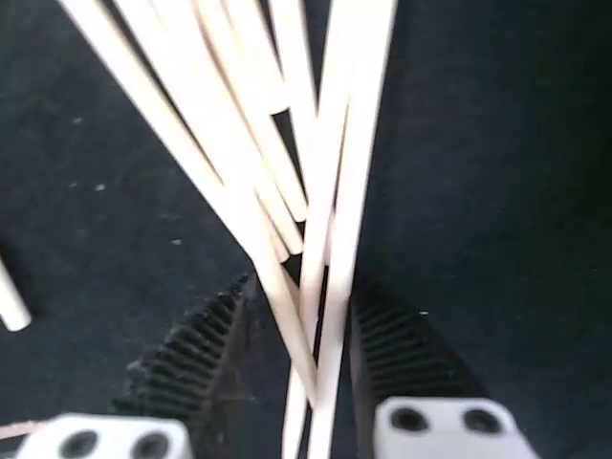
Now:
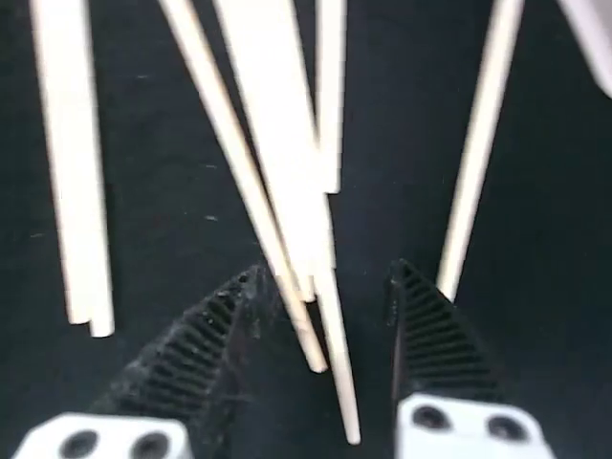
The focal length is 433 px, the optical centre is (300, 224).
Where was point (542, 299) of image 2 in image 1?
[604, 255]
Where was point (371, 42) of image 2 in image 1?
out of view
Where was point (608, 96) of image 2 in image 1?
out of view
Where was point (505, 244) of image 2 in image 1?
[541, 182]
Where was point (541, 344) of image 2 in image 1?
[599, 312]
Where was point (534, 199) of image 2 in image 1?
[597, 107]
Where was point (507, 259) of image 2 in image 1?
[544, 204]
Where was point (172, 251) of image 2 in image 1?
[68, 230]
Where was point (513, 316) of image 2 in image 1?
[553, 279]
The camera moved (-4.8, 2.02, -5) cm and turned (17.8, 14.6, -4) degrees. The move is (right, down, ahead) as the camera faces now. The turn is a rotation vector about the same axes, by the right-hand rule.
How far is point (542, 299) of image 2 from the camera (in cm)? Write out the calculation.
Same point in image 1: (604, 255)
Lens distortion: small
Corrected for the turn = (604, 255) rotated by (-17.8, -14.6, 4) degrees = (470, 402)
Disparity in y = 402 - 299 = 103 px
Pixels from centre = 402 - 224 = 178 px
Depth = (focal length * move down - pixels from centre * move ahead) / disparity = (433 * 2.02 - 178 * (-5)) / 103 = (874.66 - (-890)) / 103 = 1764.66 / 103 = 17.1 cm
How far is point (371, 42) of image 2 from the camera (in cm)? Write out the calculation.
Same point in image 1: out of view, so can't triangulate
Estimated depth ~ 14.5 cm
